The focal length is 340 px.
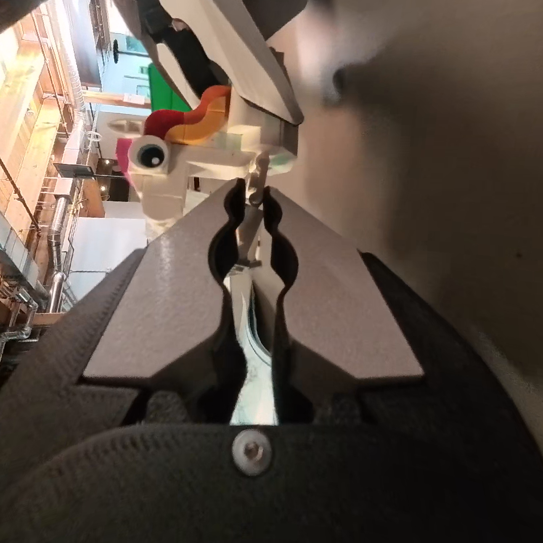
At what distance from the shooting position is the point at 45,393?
0.207ft

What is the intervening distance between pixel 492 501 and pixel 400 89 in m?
0.11

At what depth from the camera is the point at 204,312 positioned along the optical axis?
0.08 metres

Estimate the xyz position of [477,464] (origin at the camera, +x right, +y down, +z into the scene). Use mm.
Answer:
(32, 29, 59)

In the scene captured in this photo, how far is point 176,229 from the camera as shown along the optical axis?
0.10m

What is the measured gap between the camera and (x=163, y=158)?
0.441 feet

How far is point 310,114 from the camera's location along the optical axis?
184mm

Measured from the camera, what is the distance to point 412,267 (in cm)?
11.3

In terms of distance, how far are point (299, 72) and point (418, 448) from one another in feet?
0.69

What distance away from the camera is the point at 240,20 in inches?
4.75

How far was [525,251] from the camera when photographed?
0.08 meters

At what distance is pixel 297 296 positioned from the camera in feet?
0.27

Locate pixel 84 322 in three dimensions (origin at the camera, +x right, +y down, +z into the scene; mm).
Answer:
(-41, 11, 75)

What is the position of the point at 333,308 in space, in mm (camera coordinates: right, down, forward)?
(14, 8, 81)
